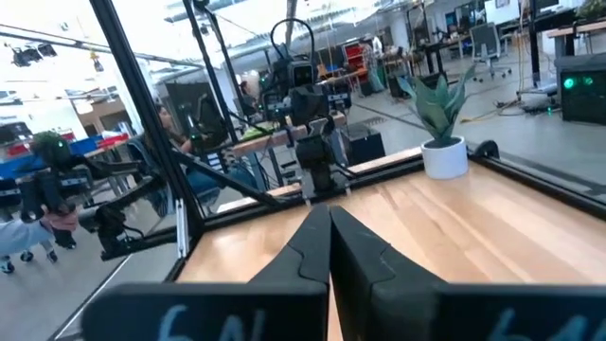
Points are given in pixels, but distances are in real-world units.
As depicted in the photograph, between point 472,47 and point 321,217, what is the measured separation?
6.410m

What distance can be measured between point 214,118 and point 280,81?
73.57 inches

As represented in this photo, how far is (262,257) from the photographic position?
2.006 ft

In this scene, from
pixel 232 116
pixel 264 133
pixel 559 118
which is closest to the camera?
pixel 264 133

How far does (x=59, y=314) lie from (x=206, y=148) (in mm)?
1591

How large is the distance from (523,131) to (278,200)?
10.871 feet

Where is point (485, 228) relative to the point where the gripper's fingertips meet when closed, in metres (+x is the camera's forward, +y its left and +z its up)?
(0.387, -0.286, -0.075)

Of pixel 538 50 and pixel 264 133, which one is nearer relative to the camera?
pixel 264 133

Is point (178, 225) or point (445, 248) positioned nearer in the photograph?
point (445, 248)

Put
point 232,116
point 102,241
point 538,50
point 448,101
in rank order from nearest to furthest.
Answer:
point 448,101
point 102,241
point 232,116
point 538,50

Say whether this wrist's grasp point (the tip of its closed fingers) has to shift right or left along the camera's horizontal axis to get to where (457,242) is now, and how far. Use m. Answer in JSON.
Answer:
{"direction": "right", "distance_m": 0.234}

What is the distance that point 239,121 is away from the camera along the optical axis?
7.989 feet

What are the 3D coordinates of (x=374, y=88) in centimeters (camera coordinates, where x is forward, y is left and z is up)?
(535.1, -125.0, 143.8)

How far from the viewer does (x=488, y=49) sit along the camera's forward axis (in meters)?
5.275

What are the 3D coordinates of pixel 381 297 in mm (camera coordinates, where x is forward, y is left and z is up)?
(58, -15, -24)

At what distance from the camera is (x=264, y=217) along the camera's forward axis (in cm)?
80.5

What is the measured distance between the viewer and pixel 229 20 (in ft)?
14.519

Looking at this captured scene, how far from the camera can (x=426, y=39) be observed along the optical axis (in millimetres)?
5255

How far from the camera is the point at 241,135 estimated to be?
7.747ft

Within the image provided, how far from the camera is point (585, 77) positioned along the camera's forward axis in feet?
9.278

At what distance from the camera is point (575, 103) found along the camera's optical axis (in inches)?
117.15

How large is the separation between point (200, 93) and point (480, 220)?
2.382 metres

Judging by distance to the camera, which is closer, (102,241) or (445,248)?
(445,248)

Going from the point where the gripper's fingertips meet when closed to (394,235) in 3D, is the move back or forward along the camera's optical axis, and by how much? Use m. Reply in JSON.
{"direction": "forward", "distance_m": 0.445}

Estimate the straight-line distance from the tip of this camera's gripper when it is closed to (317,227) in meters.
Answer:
0.024

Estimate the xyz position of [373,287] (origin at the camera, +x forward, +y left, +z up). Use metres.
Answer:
(0.061, -0.014, -0.023)

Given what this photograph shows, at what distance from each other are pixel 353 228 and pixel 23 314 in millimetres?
3276
